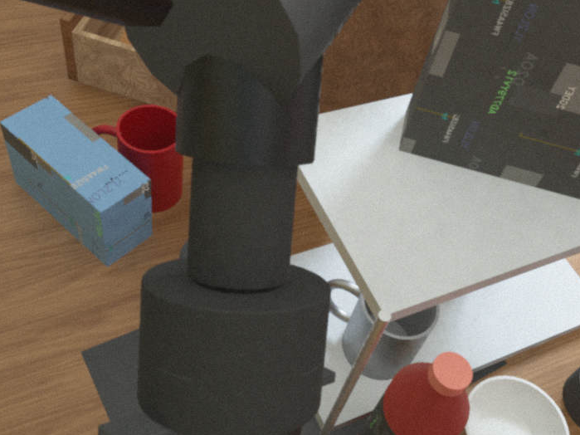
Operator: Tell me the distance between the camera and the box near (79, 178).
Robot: 68.1 cm.
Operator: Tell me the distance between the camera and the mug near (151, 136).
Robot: 78.4 cm.
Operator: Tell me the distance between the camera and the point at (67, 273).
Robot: 72.7 cm.
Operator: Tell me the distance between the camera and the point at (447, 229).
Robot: 52.9 cm.
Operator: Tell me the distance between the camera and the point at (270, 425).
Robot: 28.0 cm.
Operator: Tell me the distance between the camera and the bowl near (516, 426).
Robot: 68.9 cm.
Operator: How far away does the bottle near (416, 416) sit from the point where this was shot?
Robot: 52.9 cm.
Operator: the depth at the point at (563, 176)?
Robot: 55.2 cm.
